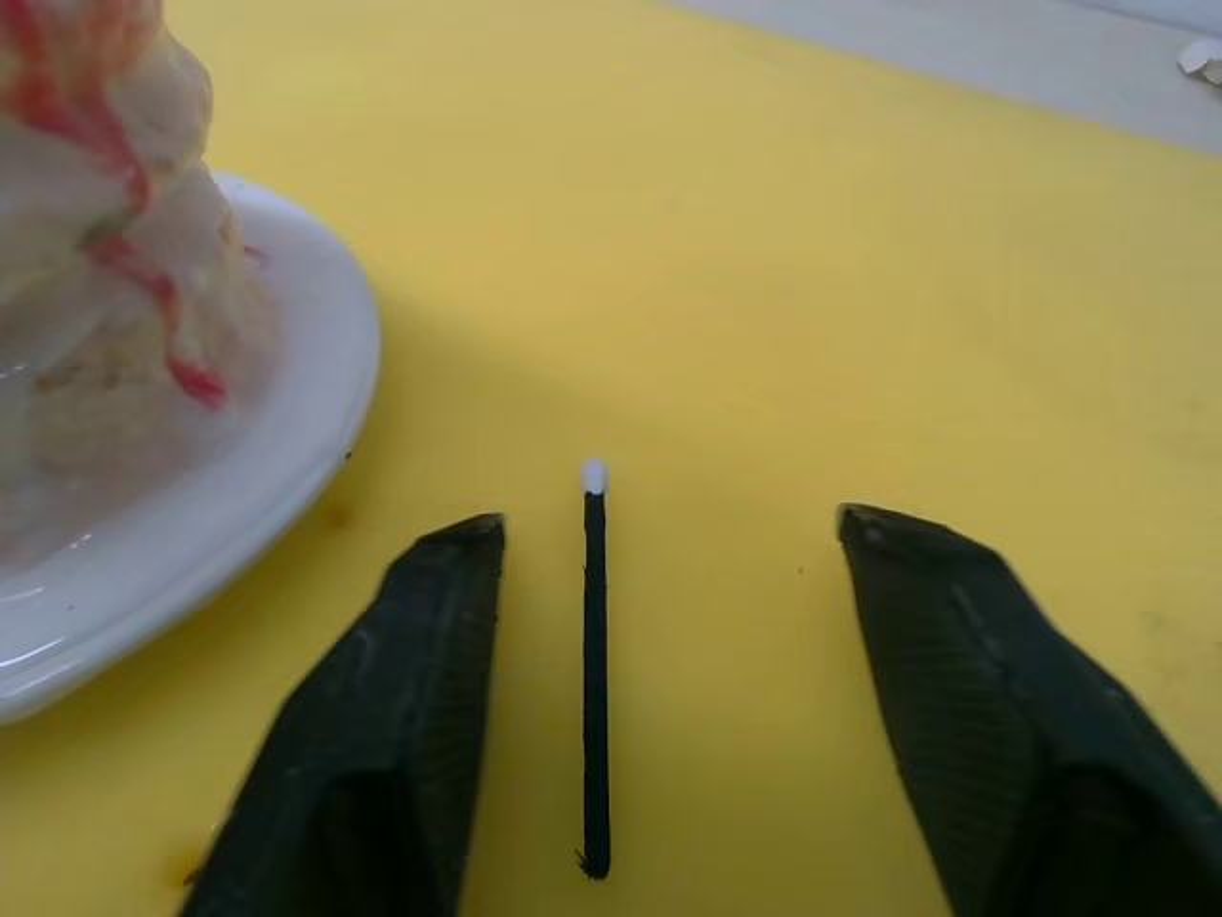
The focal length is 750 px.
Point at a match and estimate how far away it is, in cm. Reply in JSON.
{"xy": [594, 669], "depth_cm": 9.4}
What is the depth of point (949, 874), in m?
0.071
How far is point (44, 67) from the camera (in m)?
0.070
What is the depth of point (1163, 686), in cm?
9.6
